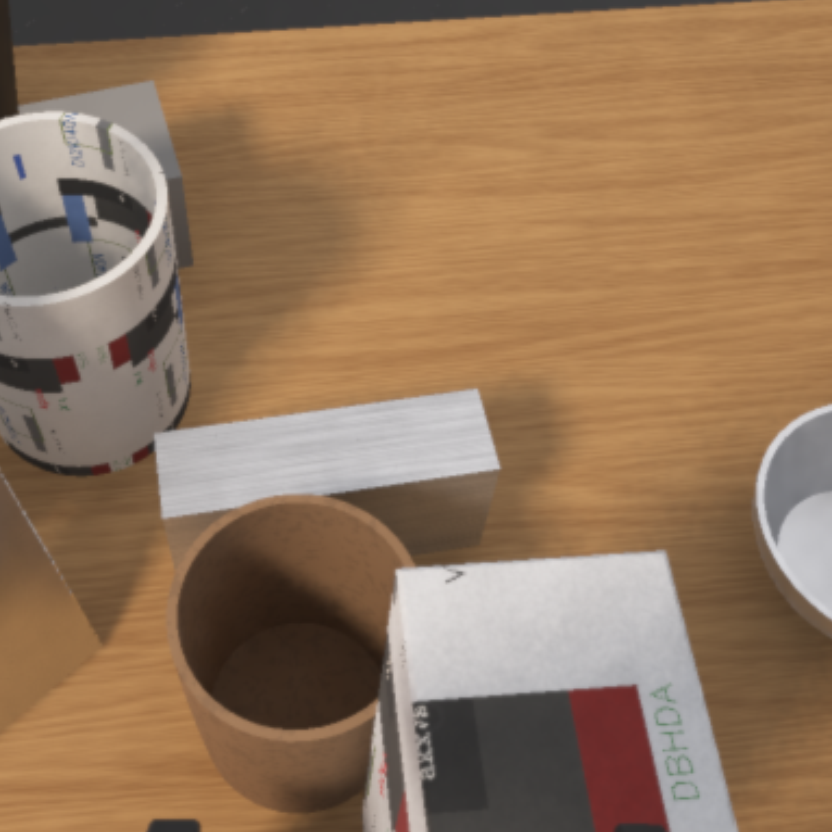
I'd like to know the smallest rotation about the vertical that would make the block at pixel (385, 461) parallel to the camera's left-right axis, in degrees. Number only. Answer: 12
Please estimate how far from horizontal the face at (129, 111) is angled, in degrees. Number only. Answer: 0
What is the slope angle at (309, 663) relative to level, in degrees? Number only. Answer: 0
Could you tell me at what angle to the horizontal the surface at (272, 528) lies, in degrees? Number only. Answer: 89
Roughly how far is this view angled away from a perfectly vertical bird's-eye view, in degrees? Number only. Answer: 32
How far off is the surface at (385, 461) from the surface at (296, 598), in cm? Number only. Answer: 5
